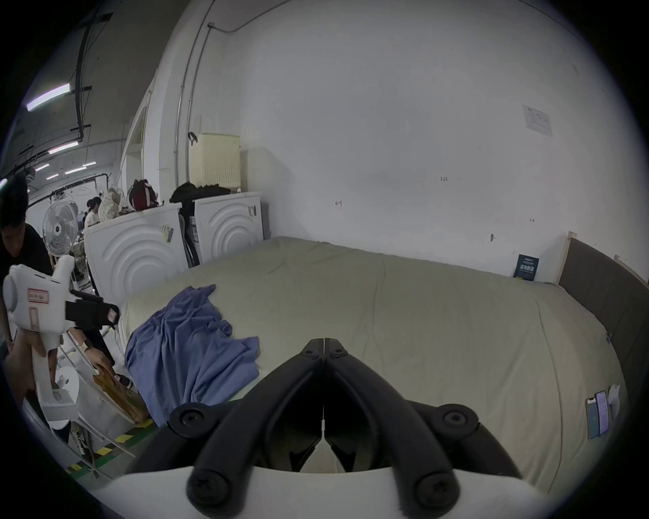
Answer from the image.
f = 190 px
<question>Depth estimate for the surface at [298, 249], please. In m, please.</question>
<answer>Looks like 1.083 m.</answer>
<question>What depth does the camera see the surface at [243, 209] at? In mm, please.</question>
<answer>About 1229 mm.</answer>
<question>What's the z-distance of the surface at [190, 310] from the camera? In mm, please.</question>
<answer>Roughly 493 mm.</answer>
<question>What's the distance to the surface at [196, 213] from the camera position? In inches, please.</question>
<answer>About 36.1 in from the camera.</answer>
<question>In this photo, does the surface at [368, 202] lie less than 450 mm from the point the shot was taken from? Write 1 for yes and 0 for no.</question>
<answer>0</answer>
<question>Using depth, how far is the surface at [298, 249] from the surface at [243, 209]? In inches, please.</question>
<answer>About 20.9 in apart.</answer>
